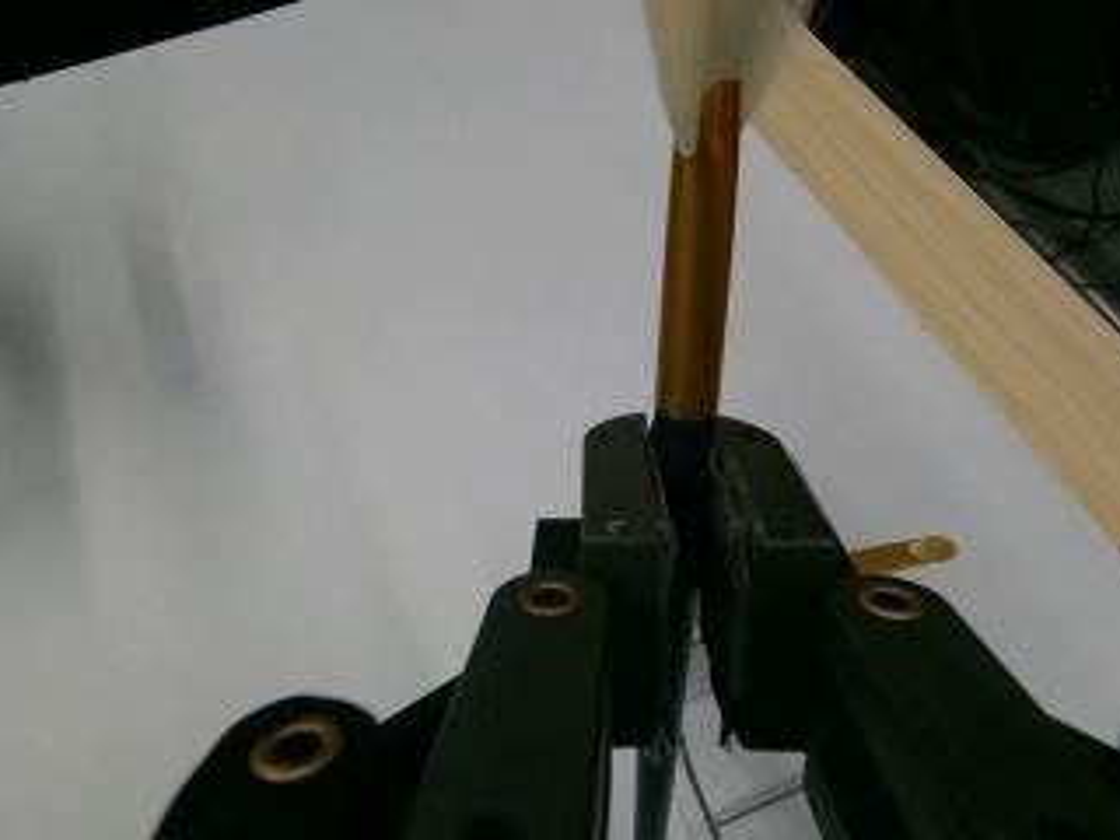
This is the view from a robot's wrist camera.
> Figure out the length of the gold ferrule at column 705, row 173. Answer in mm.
It's about 37 millimetres long.
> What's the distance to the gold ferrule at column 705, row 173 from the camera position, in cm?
Its depth is about 8.2 centimetres.
